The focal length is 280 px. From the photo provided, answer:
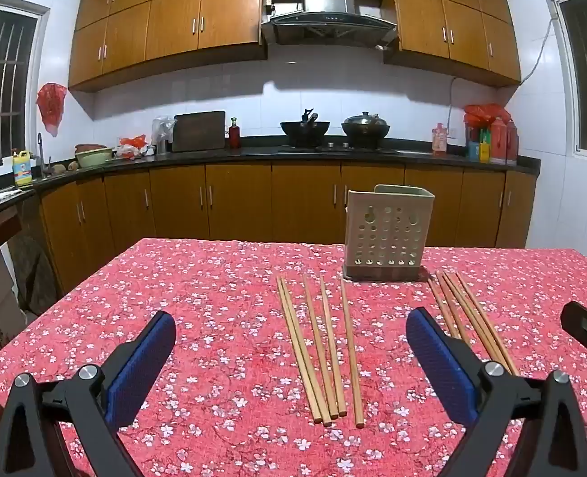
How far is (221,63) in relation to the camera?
174.3 centimetres

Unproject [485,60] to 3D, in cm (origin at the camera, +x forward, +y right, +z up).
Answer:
(133.9, 141.3, 129.0)

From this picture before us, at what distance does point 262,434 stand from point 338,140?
78.67 inches

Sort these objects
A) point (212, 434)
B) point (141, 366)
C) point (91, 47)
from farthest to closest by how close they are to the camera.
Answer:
point (91, 47) → point (212, 434) → point (141, 366)

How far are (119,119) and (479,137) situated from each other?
9.864ft

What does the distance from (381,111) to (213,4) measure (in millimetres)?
1446

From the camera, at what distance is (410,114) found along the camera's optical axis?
1853 mm

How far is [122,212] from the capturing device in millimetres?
1563

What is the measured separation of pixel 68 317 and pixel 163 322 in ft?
1.107

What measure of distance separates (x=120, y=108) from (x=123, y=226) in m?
1.115

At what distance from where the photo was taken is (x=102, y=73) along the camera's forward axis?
1415 mm

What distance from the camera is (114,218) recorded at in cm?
157.6

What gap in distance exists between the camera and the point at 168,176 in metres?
1.485

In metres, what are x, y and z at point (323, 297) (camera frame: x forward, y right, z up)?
(0.380, 0.042, -0.082)

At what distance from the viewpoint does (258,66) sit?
5.792 ft

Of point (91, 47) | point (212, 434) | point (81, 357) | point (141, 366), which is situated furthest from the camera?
point (91, 47)

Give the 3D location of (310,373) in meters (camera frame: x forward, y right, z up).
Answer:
(0.249, 0.017, -0.132)

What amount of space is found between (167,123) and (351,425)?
7.107 ft

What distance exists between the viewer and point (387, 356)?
0.886ft

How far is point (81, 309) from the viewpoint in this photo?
31.2 cm

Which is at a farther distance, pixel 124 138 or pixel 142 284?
pixel 124 138

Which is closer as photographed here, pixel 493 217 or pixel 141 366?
pixel 141 366

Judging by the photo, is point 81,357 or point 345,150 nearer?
point 81,357
